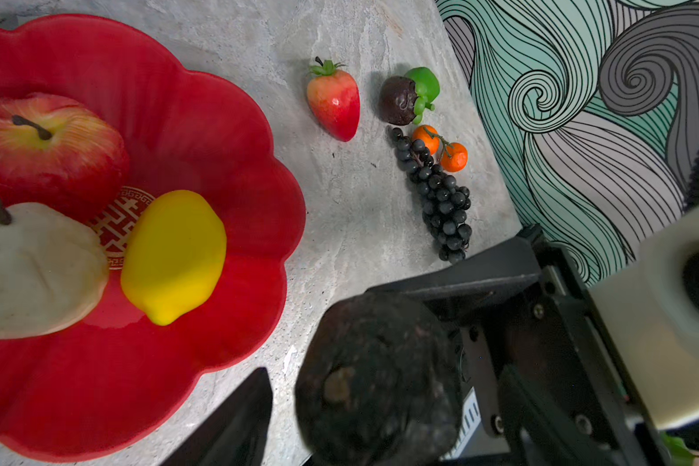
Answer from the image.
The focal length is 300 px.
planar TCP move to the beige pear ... 7 inches to the left; 0 inches up
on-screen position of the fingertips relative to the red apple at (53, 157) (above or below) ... below
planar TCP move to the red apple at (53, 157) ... 7 inches to the left; 1 inch up
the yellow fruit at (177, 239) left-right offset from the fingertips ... 5 inches to the left
